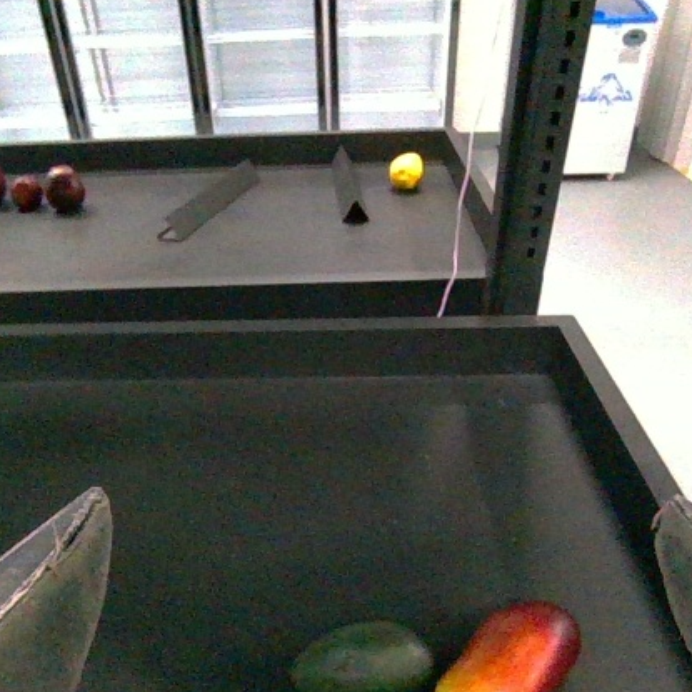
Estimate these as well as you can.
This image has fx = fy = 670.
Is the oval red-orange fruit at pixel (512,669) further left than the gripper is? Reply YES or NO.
NO
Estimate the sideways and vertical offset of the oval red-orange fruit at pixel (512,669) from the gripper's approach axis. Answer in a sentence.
The sideways and vertical offset from the gripper's axis to the oval red-orange fruit at pixel (512,669) is 0.117 meters right and 0.333 meters down.
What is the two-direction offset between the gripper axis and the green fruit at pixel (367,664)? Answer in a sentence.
The alignment correction needed for the green fruit at pixel (367,664) in the tool frame is 0.018 meters right and 0.338 meters down.
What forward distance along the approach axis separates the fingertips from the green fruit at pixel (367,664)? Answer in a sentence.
Along the tool axis, the green fruit at pixel (367,664) sits beyond the tool tip by 0.219 meters.
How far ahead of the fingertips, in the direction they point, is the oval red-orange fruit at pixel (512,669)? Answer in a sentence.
The forward offset of the oval red-orange fruit at pixel (512,669) from the gripper's fingertips along the tool axis is 0.211 meters.
